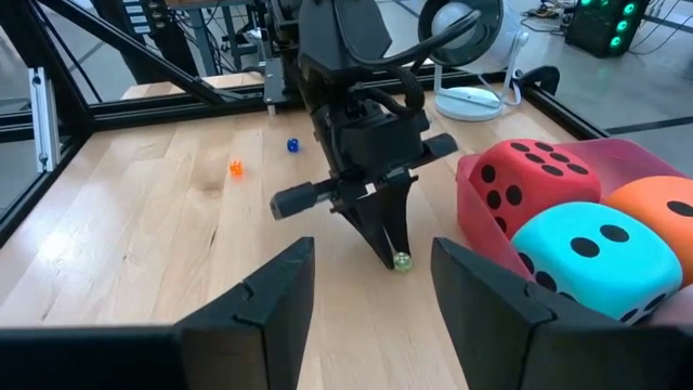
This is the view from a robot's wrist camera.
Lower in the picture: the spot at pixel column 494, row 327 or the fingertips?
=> the spot at pixel column 494, row 327
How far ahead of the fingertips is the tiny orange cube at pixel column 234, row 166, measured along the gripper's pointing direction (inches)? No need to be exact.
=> 13 in
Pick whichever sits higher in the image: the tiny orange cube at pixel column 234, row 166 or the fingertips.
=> the tiny orange cube at pixel column 234, row 166
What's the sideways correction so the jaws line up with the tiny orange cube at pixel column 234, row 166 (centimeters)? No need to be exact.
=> 15 cm left
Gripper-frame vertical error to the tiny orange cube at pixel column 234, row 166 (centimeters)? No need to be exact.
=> 7 cm down
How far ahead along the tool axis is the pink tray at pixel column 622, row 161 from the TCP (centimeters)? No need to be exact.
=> 25 cm
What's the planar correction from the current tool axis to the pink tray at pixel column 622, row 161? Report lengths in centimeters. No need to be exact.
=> 28 cm right, 4 cm down
